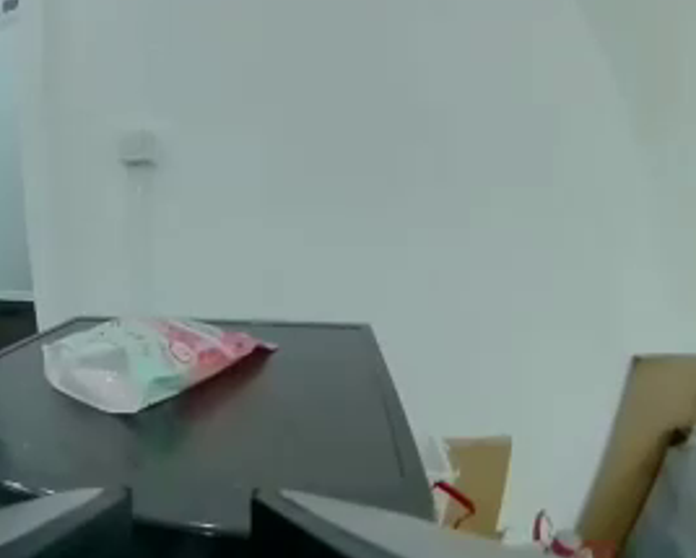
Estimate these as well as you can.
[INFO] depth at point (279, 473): 29.0cm
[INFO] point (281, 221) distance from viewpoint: 93.7cm
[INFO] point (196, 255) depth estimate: 93.2cm
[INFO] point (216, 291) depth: 95.1cm
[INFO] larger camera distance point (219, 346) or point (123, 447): point (219, 346)
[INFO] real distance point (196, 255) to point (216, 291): 10.8cm
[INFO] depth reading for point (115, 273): 91.9cm
